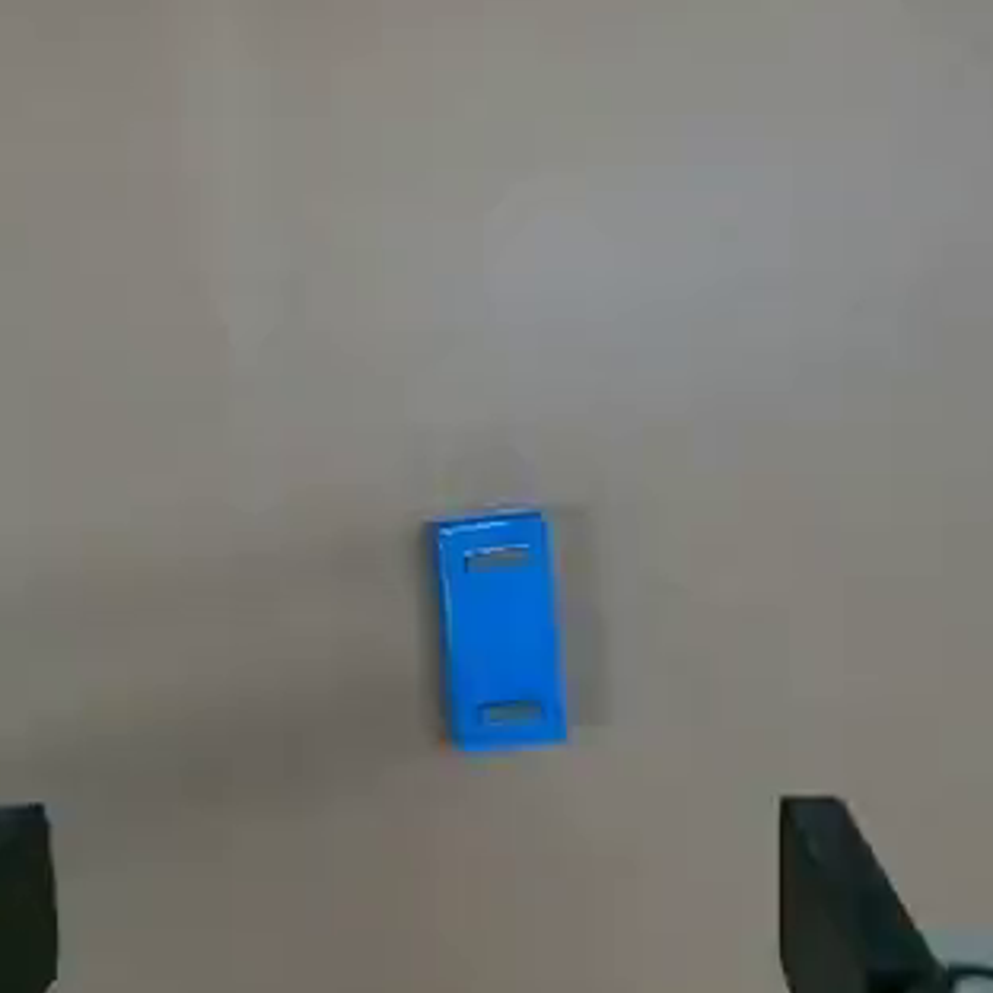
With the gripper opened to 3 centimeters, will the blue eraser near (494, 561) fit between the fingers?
No.
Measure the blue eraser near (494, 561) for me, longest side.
10.8 centimeters.
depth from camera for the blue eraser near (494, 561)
57.0 centimeters.
